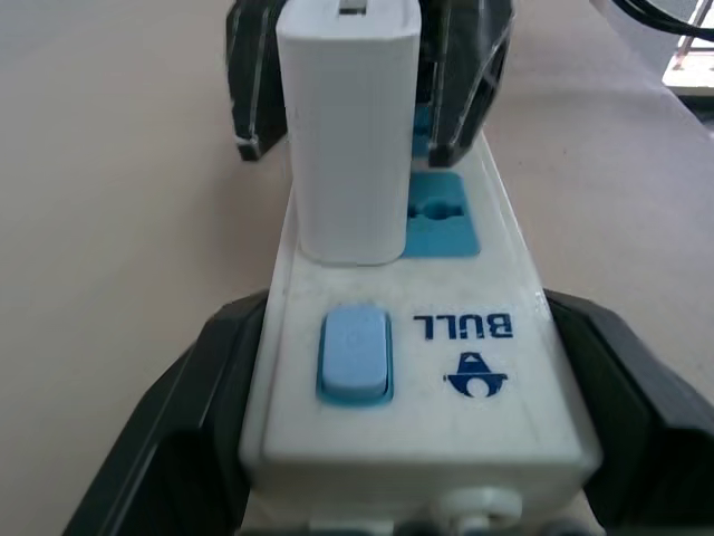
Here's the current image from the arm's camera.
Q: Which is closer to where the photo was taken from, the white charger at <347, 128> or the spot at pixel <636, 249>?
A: The white charger at <347, 128>.
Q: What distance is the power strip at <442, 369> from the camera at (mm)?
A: Roughly 76 millimeters.
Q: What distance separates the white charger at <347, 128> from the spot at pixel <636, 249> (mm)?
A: Roughly 109 millimeters.
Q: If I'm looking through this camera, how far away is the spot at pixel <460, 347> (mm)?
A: Roughly 79 millimeters.
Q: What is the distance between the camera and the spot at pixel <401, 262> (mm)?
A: Roughly 95 millimeters.
